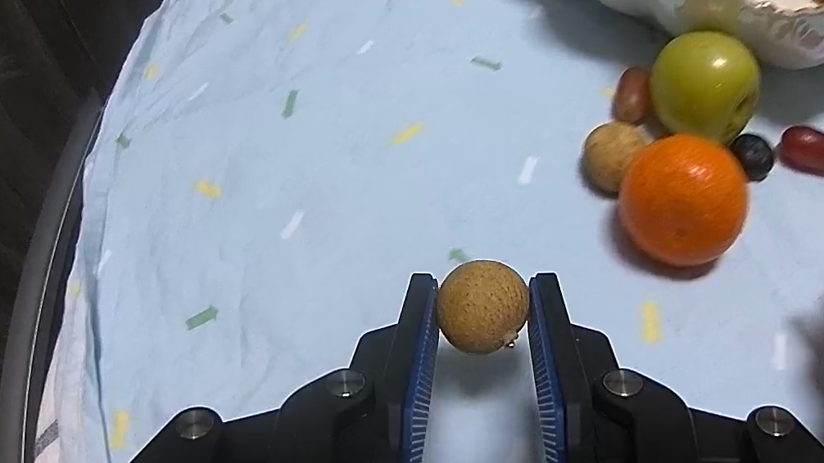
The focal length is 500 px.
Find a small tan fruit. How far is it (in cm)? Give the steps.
Location: (482, 306)
Opposite edges: (482, 260), (482, 354)
Span in pixels = 354 − 260 = 94 px
True span ≈ 2.1 cm
Depth = focal length × true span / span in pixels = 500 × 2.1 / 94 = 11.2 cm
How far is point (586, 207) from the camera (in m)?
0.190
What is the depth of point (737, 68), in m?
0.180
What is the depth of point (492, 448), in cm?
13.2
